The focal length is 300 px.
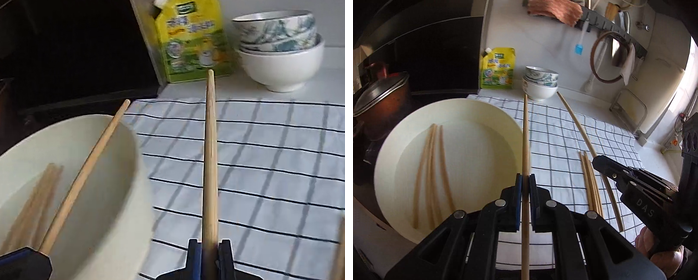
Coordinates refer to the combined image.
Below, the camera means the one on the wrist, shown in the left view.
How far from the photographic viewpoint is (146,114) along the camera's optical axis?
18.66 inches

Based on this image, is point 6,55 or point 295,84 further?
point 6,55

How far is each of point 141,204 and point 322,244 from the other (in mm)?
157

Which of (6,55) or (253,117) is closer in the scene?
(253,117)

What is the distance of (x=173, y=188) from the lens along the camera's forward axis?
33.4cm

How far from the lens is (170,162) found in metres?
0.37

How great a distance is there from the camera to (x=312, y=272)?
20.1cm

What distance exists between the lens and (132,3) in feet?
1.54

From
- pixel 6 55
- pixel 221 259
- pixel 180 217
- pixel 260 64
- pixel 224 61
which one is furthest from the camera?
pixel 6 55

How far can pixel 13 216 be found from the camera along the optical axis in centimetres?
35.2

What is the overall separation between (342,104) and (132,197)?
0.28m

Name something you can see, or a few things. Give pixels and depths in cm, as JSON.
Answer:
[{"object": "bowl", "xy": [127, 219], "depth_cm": 21.6}]

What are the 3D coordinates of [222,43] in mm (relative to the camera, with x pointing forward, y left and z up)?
(510, -84, 174)

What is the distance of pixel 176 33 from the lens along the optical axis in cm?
53.3

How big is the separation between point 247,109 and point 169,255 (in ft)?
0.74

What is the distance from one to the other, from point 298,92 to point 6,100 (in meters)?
0.45

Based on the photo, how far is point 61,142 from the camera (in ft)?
1.30

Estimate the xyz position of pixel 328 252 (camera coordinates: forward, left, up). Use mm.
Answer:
(210, -127, -90)
